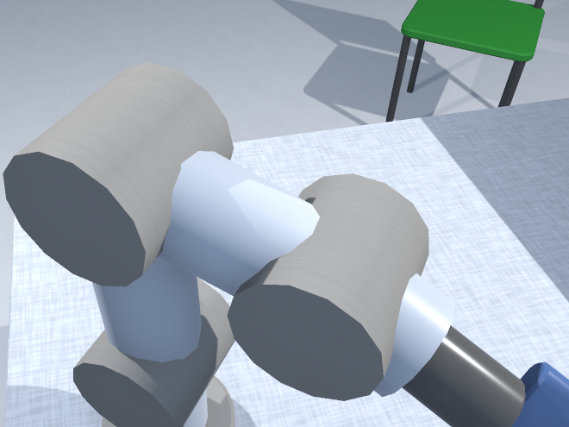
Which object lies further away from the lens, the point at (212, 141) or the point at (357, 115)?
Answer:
The point at (357, 115)
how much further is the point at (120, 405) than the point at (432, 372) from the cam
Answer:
11.7 centimeters
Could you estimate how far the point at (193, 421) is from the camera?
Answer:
57.2 centimeters
